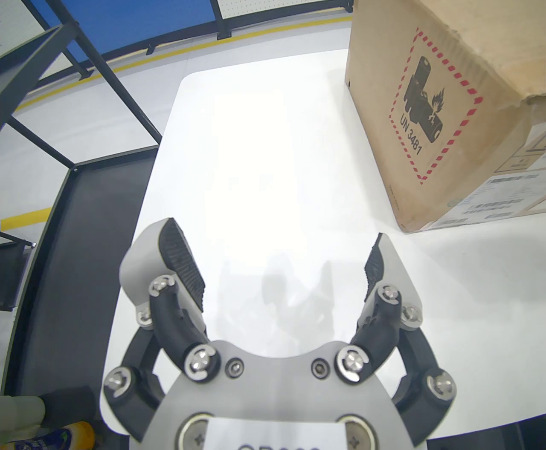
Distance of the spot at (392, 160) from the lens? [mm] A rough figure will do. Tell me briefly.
Depth: 229 mm.
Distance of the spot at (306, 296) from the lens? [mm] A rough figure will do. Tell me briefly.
Depth: 212 mm.
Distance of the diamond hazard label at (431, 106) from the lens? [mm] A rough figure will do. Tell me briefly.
Depth: 151 mm.
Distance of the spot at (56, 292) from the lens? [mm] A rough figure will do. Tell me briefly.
Depth: 496 mm.
